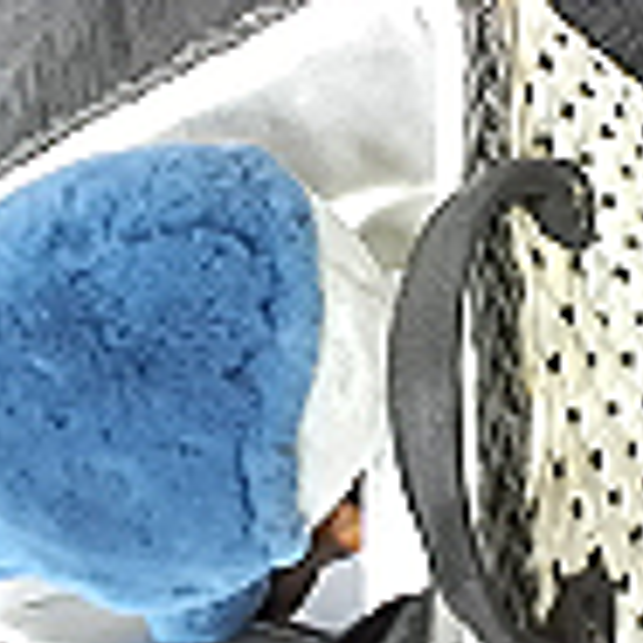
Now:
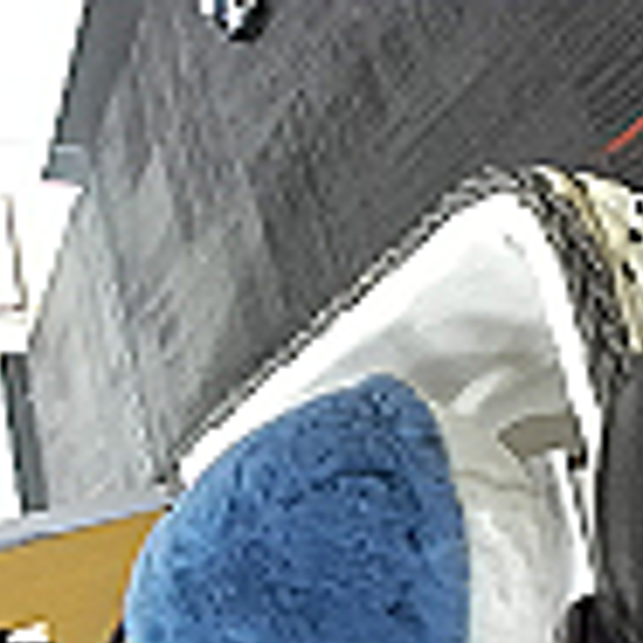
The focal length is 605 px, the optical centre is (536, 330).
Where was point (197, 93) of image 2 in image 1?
out of view
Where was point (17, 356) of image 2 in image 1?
out of view
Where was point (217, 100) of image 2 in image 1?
out of view
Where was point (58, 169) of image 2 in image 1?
out of view
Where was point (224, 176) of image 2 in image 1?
out of view
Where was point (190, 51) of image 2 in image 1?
out of view
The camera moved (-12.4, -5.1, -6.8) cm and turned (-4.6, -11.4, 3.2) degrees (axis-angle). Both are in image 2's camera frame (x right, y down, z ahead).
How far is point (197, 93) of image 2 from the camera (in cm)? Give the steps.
Same point in image 1: out of view, so can't triangulate
Estimated depth ~ 113.4 cm
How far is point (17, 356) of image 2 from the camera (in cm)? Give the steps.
Same point in image 1: out of view, so can't triangulate
Estimated depth ~ 267.9 cm
